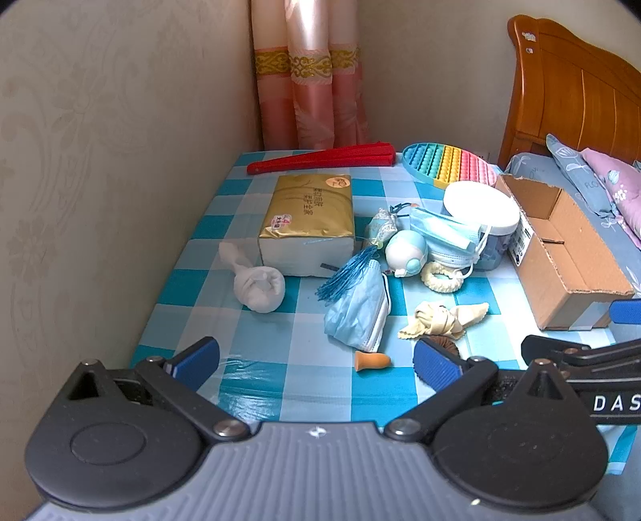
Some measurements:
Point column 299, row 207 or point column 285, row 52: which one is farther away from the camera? point column 285, row 52
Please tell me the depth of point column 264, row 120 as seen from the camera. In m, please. 0.671 m
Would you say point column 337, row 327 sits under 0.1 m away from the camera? no
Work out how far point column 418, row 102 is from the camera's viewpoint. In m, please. 1.062 m
